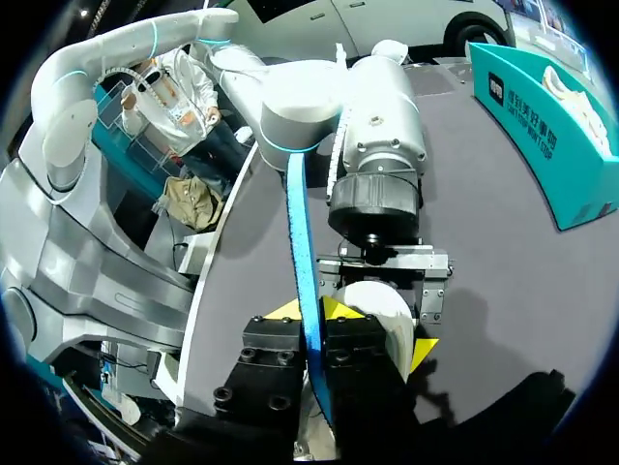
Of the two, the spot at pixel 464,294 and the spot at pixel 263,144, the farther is the spot at pixel 263,144.
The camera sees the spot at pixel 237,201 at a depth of 46.8cm.
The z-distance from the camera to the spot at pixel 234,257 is 36.4cm.
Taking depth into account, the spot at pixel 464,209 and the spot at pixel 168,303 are 77.6cm apart.
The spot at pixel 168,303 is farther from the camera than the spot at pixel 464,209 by 28.3cm.
